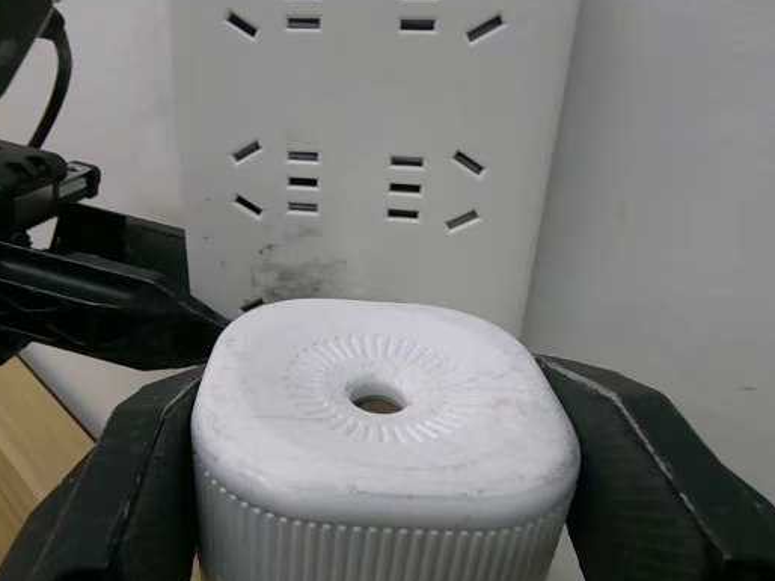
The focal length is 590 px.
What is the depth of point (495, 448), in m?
0.075
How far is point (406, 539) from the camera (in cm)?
6.8
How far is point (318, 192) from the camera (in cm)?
12.6
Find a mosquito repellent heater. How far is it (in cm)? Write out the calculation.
Pixel: (383, 456)
Edge pixels: (196, 486), (575, 486)
Span in pixels = 575 - 196 = 379 px
Real span ≈ 4.9 cm
Distance = focal length × real span / span in pixels = 590 × 4.9 / 379 = 7.6 cm
